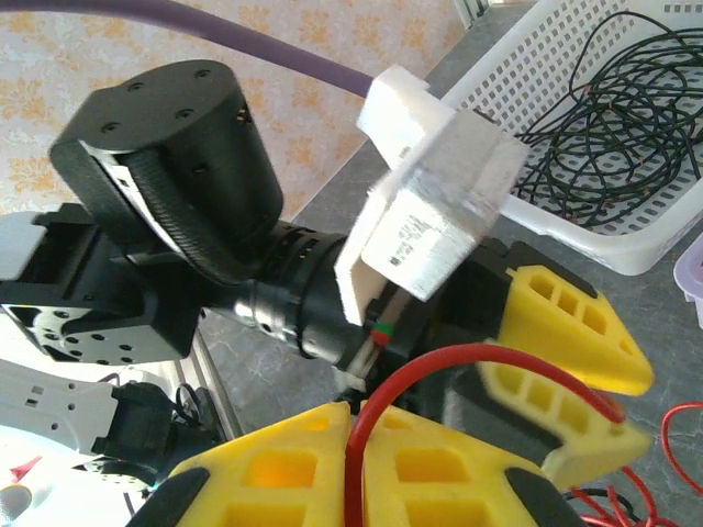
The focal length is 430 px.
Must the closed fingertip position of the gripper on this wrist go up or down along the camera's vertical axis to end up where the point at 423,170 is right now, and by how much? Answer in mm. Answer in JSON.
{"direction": "up", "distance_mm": 58}

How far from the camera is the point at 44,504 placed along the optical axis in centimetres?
54.1

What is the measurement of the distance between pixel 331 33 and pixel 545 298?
62.8 cm

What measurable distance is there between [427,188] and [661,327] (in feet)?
0.981

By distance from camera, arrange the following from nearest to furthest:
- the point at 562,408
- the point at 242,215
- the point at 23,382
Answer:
the point at 562,408, the point at 242,215, the point at 23,382

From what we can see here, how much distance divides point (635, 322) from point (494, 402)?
0.845ft

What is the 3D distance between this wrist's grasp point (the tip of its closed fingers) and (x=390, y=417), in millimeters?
14

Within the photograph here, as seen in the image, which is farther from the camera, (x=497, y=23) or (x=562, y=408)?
(x=497, y=23)

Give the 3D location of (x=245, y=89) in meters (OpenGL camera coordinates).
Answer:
(-0.166, 0.255, -0.641)

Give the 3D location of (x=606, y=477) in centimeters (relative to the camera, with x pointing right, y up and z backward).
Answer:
(16.7, -14.5, -28.3)

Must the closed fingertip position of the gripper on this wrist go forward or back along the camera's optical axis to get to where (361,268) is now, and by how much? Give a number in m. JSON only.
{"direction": "forward", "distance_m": 0.054}

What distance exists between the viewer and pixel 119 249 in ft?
0.599

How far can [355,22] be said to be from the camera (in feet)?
2.225

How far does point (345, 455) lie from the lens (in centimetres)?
6.8

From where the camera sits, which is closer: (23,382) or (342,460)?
(342,460)

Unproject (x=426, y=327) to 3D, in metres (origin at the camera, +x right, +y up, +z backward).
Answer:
(0.025, -0.024, -0.151)

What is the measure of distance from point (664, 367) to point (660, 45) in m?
0.351

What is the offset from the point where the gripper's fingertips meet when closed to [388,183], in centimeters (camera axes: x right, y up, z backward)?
(0.8, 5.6, -2.3)

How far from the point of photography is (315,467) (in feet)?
0.219

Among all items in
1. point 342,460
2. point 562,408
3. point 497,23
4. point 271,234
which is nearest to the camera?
point 342,460

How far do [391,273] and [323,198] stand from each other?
0.539 m

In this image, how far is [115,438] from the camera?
1.245ft

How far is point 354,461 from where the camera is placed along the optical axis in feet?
0.228

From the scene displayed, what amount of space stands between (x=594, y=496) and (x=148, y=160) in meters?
0.326

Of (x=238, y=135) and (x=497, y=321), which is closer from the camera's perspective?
(x=238, y=135)

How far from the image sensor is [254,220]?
0.166 meters

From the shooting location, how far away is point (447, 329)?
6.10 inches
